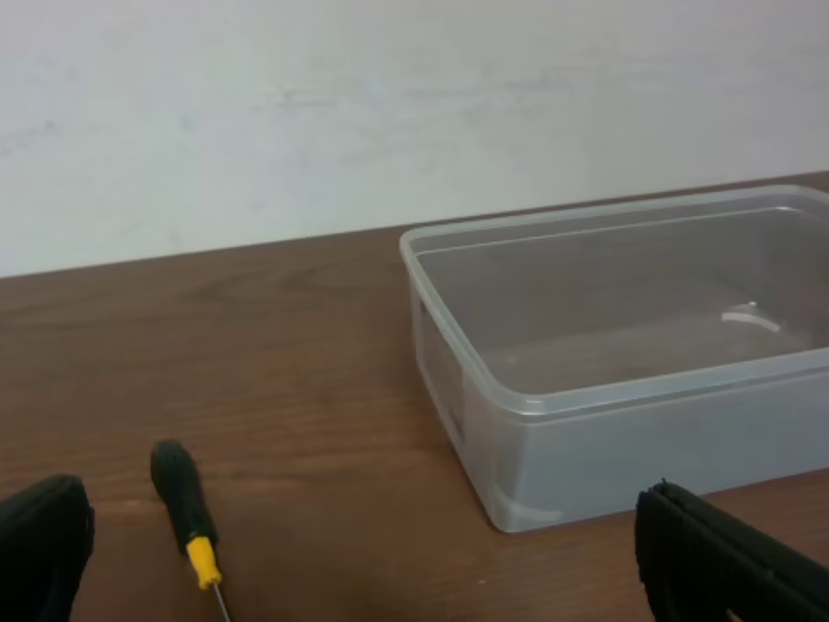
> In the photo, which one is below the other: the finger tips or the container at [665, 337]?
the finger tips
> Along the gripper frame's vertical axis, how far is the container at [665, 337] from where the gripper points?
129 millimetres down
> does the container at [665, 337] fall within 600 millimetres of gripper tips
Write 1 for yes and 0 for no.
1
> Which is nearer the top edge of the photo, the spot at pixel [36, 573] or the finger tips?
the finger tips
